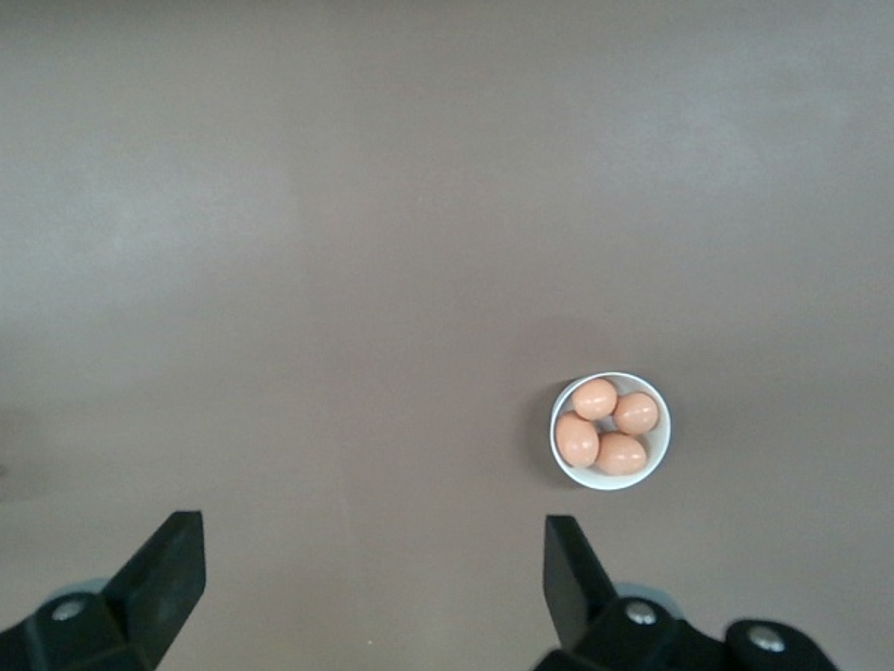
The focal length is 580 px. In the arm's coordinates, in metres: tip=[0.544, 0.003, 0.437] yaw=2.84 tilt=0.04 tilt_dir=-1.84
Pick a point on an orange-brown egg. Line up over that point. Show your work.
Orange-brown egg: at (575, 434)
Spot straight below the gripper: (403, 341)
Offset right in the picture ≈ 0.166 m
Offset up in the picture ≈ -0.090 m
Picture right, in the arm's axes = (cos(yaw), sin(yaw)) = (cos(2.84), sin(2.84)) = (-0.955, 0.297)
Picture up, in the arm's axes = (-sin(yaw), cos(yaw)) = (-0.297, -0.955)
Move = offset right × picture right + offset up × picture up = 0.166 × (-0.955, 0.297) + (-0.090) × (-0.297, -0.955) = (-0.132, 0.135) m
New position = tip + move = (0.544, 0.003) + (-0.132, 0.135) = (0.412, 0.138) m
Distance to move = √((-0.132)² + 0.135²) = 0.189 m
Lined up before moving (within 0.02 m)? 0.189 ≥ 0.02, so no
